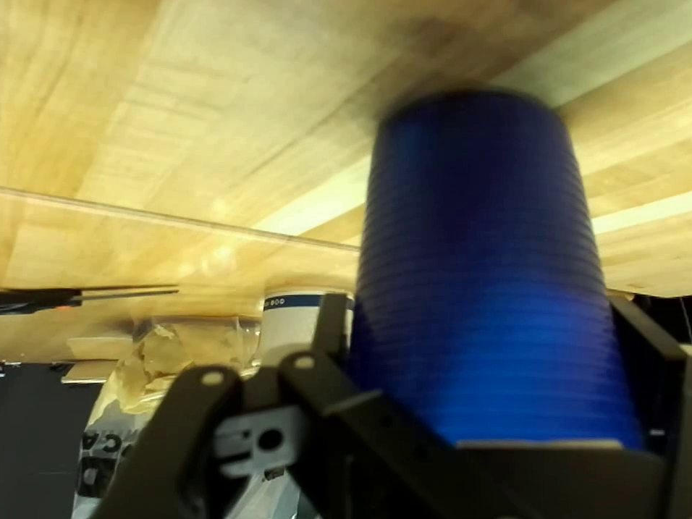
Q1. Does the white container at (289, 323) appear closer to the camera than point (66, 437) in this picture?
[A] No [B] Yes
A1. [B] Yes

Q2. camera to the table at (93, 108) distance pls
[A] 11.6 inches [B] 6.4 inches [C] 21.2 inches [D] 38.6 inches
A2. [B] 6.4 inches

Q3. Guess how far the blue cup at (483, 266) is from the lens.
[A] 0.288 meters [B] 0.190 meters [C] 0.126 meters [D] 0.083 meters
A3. [C] 0.126 meters

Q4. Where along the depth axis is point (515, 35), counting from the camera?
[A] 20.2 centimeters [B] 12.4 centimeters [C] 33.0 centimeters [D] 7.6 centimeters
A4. [B] 12.4 centimeters

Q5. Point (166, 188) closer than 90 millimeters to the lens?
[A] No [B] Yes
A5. [A] No

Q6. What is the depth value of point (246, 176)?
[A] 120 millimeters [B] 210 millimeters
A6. [B] 210 millimeters

